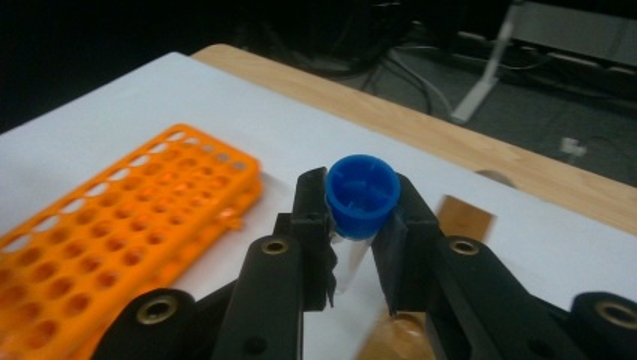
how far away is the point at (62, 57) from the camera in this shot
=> It's about 85.9 centimetres away.
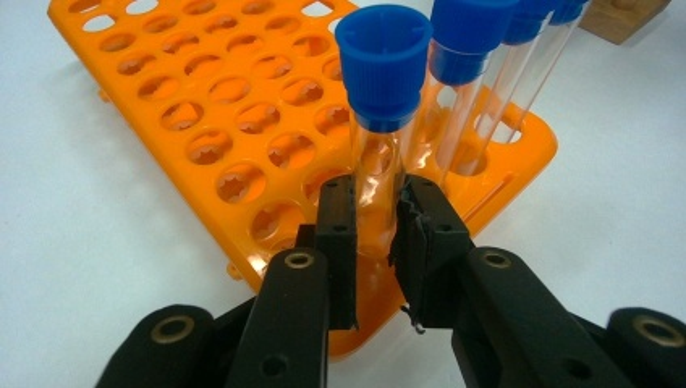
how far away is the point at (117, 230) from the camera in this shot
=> It's about 17.0 centimetres away.
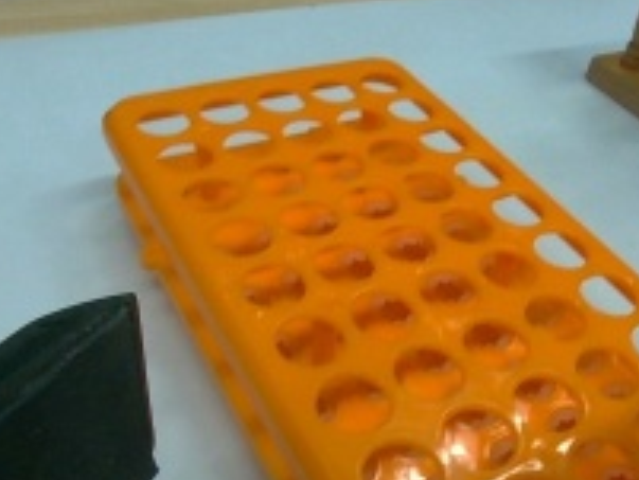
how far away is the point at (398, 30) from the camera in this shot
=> It's about 44.1 centimetres away.
